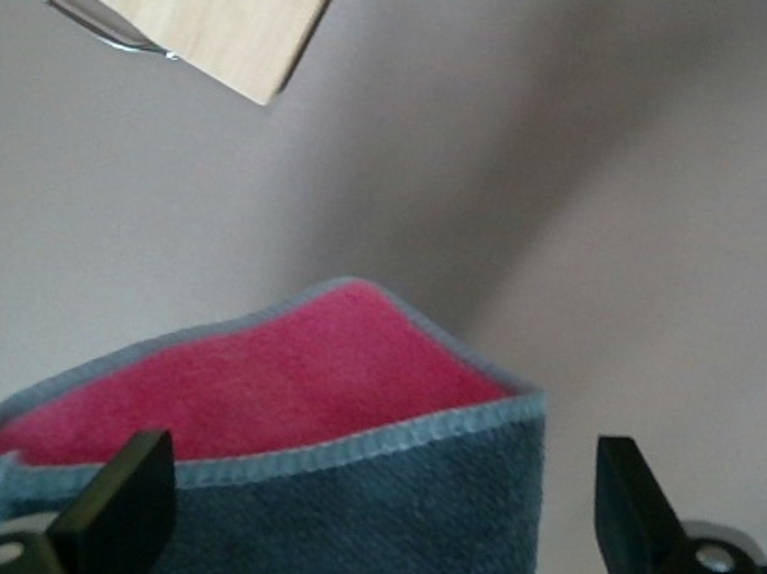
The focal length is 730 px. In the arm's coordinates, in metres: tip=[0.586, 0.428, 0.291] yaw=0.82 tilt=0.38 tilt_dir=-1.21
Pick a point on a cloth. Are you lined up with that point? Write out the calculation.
Cloth: at (361, 459)
Where the gripper would land: (499, 74)
Error right in the image ≈ -0.008 m
Error up in the image ≈ -0.008 m
Image right, in the arm's axes = (cos(yaw), sin(yaw)) = (cos(0.82), sin(0.82)) = (0.682, 0.731)
Image up, in the arm's axes = (-sin(yaw), cos(yaw)) = (-0.731, 0.682)
Move = error right × image right + error up × image up = -0.008 × (0.682, 0.731) + (-0.008) × (-0.731, 0.682) = (0.000, -0.011) m
Target = tip + move = (0.586, 0.428) + (0.000, -0.011) = (0.586, 0.417) m
Length of the move = √(0.000² + (-0.011)²) = 0.011 m
Lined up (within 0.02 m)? 0.011 < 0.02, so yes
